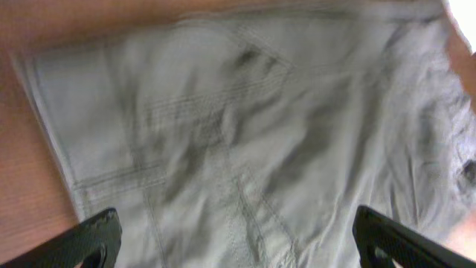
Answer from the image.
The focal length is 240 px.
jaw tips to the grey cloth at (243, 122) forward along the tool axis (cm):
12.6
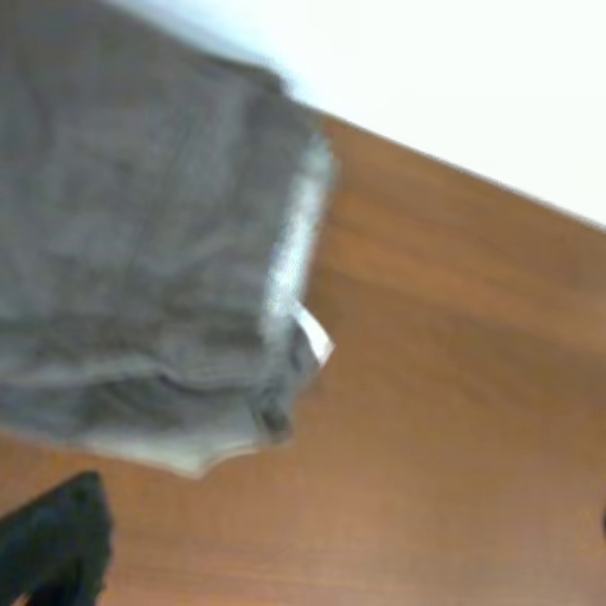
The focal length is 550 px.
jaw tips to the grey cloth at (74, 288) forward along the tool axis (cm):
24.8
